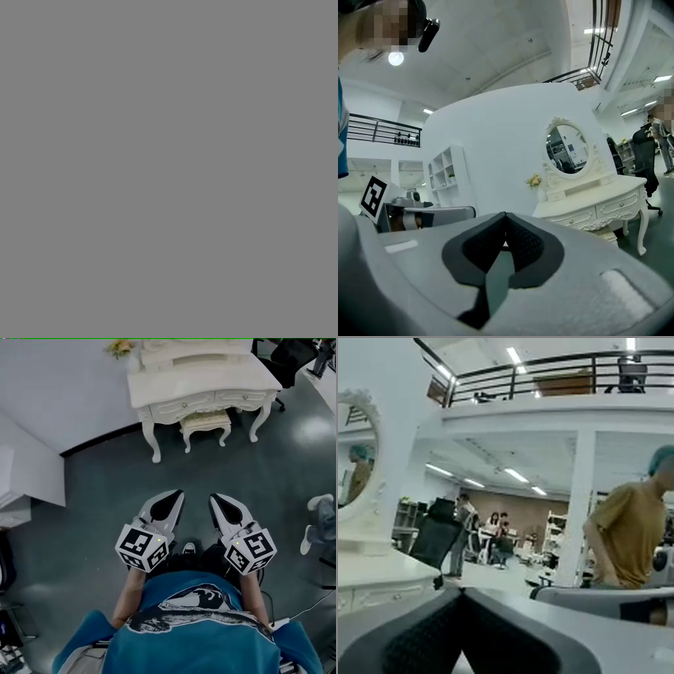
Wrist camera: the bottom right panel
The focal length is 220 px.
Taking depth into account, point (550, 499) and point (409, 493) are 382 centimetres apart.
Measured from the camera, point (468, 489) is 585 centimetres away.
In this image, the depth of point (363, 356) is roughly 81 centimetres.
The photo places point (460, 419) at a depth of 338 centimetres.
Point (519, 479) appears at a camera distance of 548 centimetres.
